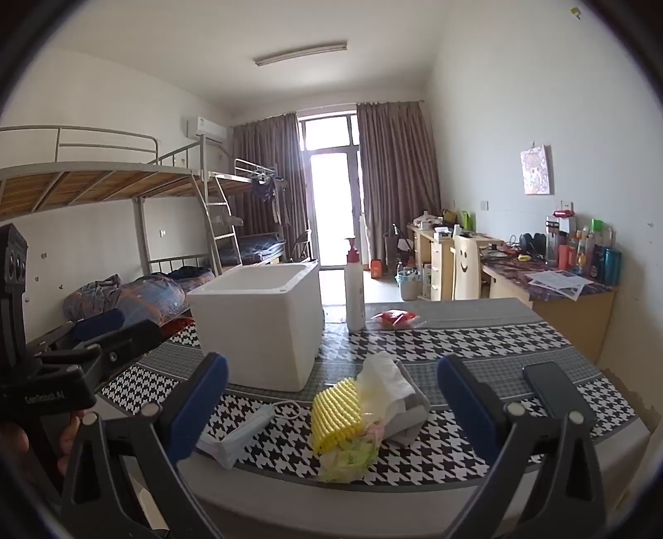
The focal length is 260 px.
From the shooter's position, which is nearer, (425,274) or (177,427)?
(177,427)

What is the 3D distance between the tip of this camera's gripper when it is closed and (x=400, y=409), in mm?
166

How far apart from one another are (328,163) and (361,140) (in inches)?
25.97

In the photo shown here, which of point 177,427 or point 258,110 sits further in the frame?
point 258,110

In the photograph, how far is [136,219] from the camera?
2089 mm

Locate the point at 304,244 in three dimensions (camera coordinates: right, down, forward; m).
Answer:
(-0.386, -0.540, 3.537)

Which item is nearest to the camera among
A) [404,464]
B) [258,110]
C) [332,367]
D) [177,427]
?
[177,427]

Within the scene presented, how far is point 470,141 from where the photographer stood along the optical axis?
2003 millimetres

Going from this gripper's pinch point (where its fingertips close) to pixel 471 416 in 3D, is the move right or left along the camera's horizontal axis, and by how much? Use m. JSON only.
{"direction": "right", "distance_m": 0.048}

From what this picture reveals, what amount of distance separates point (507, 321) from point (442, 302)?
0.646 feet

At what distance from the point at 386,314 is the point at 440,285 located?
5.122 feet

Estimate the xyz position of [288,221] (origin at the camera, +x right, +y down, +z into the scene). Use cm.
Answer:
(-70.7, -97.6, 396.7)

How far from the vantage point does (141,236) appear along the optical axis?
217.5cm

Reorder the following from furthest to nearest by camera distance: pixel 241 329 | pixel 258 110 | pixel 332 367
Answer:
pixel 258 110 → pixel 332 367 → pixel 241 329

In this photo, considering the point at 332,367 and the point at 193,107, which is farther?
the point at 193,107

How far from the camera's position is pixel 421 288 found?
270.3cm

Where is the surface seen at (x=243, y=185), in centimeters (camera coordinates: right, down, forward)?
(-111.1, -121.2, 286.9)

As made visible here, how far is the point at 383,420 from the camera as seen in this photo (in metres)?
0.24

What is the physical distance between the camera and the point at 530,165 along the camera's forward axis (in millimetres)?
1118

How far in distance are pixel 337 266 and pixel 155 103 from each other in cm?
379.6

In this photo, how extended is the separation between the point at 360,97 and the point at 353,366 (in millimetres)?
4279

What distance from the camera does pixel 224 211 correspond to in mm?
2171

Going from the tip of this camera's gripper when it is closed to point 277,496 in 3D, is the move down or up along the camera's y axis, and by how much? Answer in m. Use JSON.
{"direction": "down", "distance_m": 0.179}

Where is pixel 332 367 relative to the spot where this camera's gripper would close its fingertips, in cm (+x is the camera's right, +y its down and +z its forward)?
(-0.1, 10.8, 28.8)

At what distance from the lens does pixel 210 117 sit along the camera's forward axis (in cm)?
316.4

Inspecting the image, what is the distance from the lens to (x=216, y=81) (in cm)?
247.5

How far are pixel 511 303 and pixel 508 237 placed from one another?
4.586 feet
